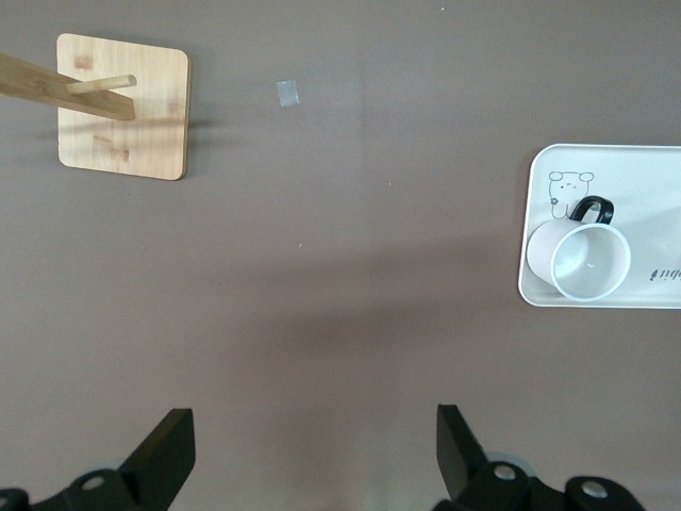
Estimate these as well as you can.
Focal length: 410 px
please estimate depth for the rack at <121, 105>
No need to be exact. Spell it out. nineteen inches
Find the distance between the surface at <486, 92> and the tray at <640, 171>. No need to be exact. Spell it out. nine inches
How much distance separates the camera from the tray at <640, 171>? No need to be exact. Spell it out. twenty-one inches
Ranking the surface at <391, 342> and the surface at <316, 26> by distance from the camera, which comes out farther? the surface at <391, 342>
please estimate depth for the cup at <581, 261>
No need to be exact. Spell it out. twenty-two inches
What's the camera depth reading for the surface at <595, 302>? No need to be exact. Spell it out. twenty-three inches
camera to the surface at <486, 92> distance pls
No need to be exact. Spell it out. twenty inches
